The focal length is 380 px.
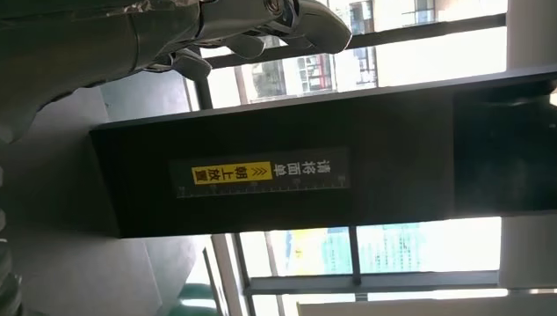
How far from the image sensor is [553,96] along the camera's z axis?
0.36m

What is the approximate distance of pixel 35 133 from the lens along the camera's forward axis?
357 mm

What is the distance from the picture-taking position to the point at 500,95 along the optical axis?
1.195 ft

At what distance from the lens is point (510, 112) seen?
0.37 m

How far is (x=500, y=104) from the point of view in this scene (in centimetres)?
36.6

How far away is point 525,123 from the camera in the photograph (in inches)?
14.55

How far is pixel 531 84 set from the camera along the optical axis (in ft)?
1.18
